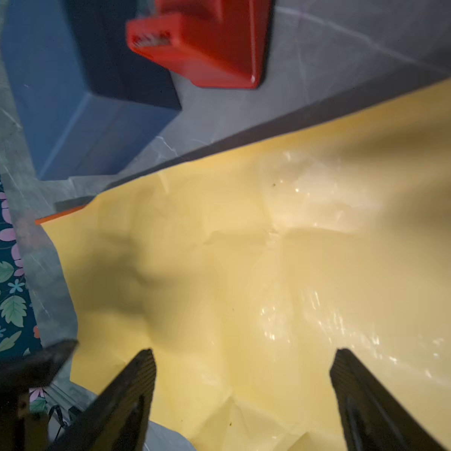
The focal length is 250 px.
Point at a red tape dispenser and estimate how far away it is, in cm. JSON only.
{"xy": [204, 38], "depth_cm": 12.7}
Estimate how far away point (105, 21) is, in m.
0.178
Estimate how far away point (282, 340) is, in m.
0.190
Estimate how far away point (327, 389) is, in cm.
17.5
